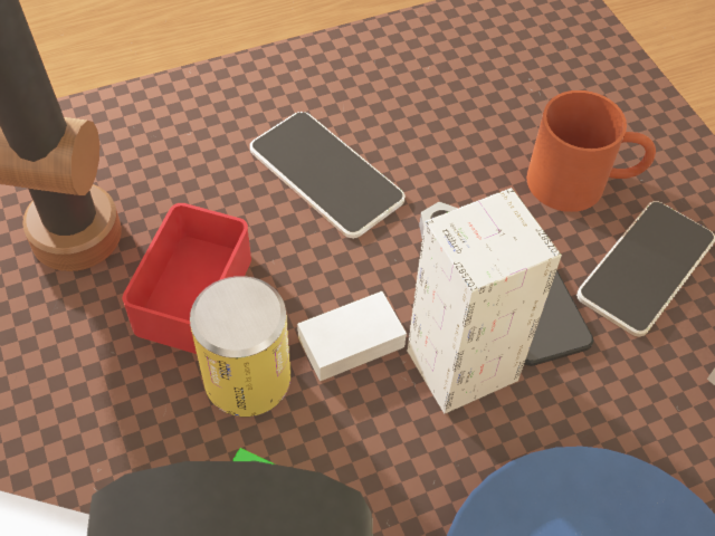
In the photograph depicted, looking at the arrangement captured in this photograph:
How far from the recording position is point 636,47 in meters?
1.075

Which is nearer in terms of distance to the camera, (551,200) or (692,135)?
(551,200)

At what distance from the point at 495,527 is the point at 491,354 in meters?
0.135

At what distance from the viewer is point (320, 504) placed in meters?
0.315

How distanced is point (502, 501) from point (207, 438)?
0.247m

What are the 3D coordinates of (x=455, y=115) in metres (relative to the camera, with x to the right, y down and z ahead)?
(0.104, -0.162, 1.008)

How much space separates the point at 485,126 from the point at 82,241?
16.81 inches

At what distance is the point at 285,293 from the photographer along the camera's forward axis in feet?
2.874

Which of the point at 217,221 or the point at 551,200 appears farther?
the point at 551,200

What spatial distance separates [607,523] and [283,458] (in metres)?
0.265

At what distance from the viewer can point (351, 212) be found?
3.020 feet

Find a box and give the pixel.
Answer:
(478,297)

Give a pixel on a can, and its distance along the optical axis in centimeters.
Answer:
(241, 345), 71.7 centimeters

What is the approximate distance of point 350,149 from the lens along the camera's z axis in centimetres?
96.7

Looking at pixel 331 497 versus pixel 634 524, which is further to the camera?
pixel 634 524

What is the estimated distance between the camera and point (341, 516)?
12.68 inches

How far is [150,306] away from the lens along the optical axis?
2.823 feet

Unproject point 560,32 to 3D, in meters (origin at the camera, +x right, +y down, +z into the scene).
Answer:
(0.231, -0.268, 1.086)

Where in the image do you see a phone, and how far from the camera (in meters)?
(327, 174), 0.947 meters

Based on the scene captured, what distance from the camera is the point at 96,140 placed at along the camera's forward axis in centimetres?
82.4

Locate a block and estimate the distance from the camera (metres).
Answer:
(351, 335), 0.824 metres
